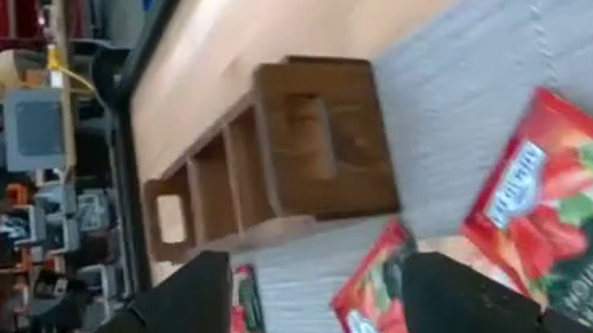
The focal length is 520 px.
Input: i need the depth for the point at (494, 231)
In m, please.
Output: 0.195 m
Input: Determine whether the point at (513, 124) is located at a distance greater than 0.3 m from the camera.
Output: nope
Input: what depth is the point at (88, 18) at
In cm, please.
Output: 434.7 cm
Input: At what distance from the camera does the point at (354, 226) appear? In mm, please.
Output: 291 mm
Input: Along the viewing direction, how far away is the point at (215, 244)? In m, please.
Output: 0.343 m
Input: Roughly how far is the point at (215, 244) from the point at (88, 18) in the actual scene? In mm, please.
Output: 4544 mm
